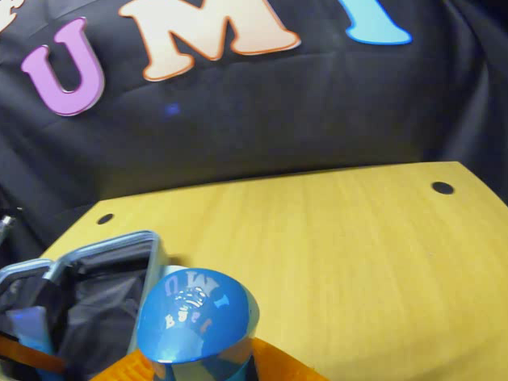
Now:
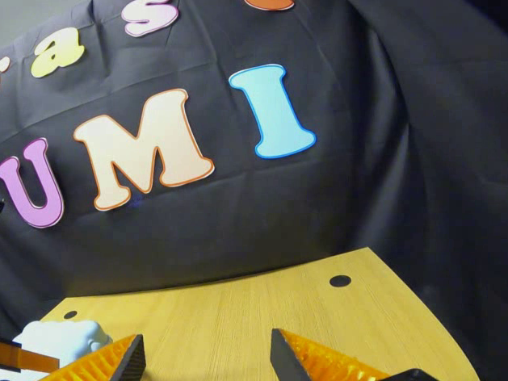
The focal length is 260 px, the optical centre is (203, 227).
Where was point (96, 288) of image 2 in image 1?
[138, 184]
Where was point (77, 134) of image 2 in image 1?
[124, 10]
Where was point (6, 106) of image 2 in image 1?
[34, 8]
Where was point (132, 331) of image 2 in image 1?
[187, 235]
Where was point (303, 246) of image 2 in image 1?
[393, 147]
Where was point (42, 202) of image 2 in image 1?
[75, 84]
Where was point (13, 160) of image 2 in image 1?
[41, 49]
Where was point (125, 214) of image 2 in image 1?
[184, 86]
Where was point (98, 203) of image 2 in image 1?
[150, 74]
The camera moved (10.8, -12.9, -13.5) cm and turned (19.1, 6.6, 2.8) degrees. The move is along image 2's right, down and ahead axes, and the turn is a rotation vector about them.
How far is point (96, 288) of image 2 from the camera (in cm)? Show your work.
Match in image 1: (138, 184)
Lens distortion: too large to triangulate
Depth ≈ 86.2 cm
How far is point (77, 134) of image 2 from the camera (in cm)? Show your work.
Match in image 1: (124, 10)
Lens distortion: too large to triangulate
Depth ≈ 69.4 cm
